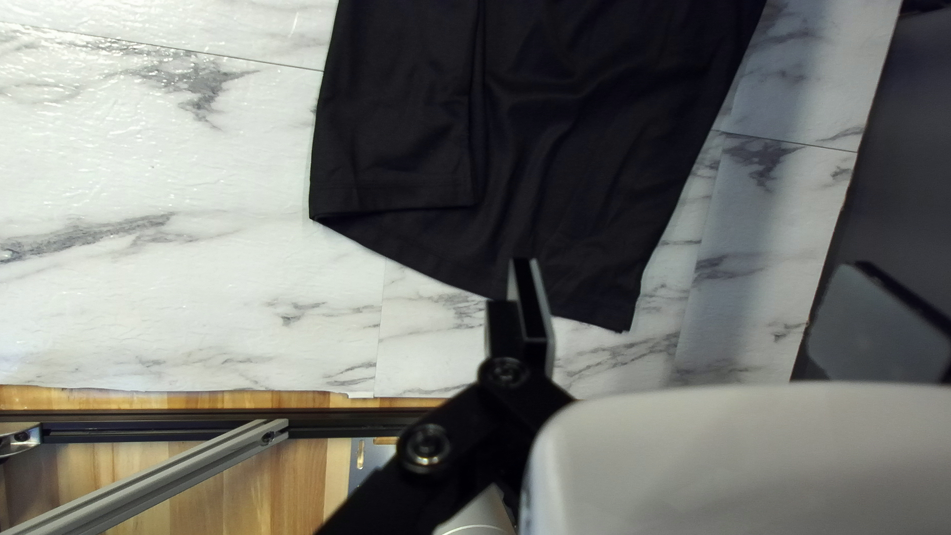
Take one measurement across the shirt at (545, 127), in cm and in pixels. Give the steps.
Real size ≈ 33.6 cm
Opposite edges: (324, 69), (692, 166)
Size in pixels = sqrt((692 - 324)^2 + (166 - 69)^2) = 381 px
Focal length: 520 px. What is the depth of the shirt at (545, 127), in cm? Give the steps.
Distance = focal length * real size / size in pixels = 520 * 33.6 / 381 = 45.9 cm
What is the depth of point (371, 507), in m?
0.088
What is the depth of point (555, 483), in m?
0.069
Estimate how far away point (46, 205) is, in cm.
38.7
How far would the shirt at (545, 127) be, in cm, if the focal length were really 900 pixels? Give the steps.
Distance = focal length * real size / size in pixels = 900 * 33.6 / 381 = 79.4 cm
